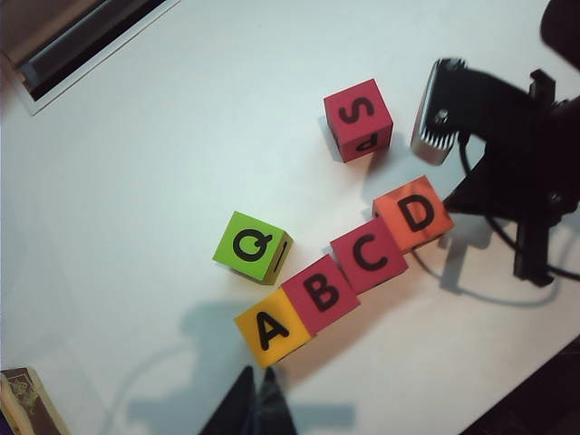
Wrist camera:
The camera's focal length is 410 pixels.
The lime green block @ (255, 246) is approximately 6.1cm in width.
Looking through the camera, the pink-red block @ (359, 121) is about 37.7cm away.
The lime green block @ (255, 246) is at a depth of 36.7cm.
The direct distance between the pink-red block @ (359, 121) and the lime green block @ (255, 246) works out to 14.8cm.
